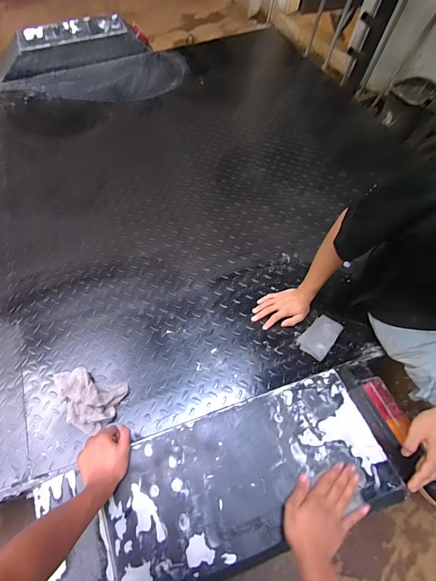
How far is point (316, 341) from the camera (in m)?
0.77
